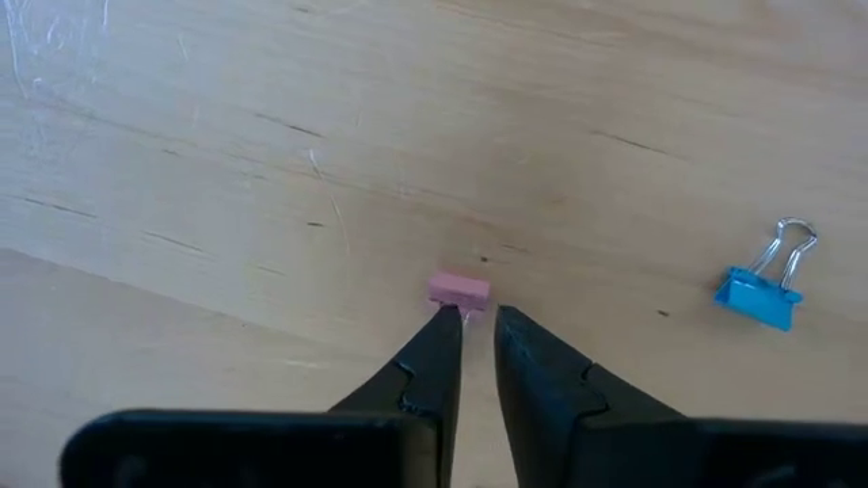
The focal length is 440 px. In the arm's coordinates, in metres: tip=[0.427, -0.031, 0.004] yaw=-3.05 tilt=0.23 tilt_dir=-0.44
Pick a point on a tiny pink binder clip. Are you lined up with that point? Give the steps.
Tiny pink binder clip: pixel (460, 288)
Spot straight below the gripper: (482, 312)
Gap right in the image ≈ -0.005 m
Gap up in the image ≈ 0.007 m
Image right, in the arm's axes = (cos(yaw), sin(yaw)) = (cos(-3.05), sin(-3.05)) = (-0.996, -0.091)
Image up, in the arm's axes = (-sin(yaw), cos(yaw)) = (0.091, -0.996)
Move = gap right * image right + gap up * image up = -0.005 * (-0.996, -0.091) + 0.007 * (0.091, -0.996) = (0.006, -0.007) m
Target = tip + move = (0.427, -0.031) + (0.006, -0.007) = (0.433, -0.038) m
Length of the move = sqrt(0.006^2 + (-0.007)^2) = 0.009 m
Lined up (within 0.02 m)? 0.009 < 0.02, so yes
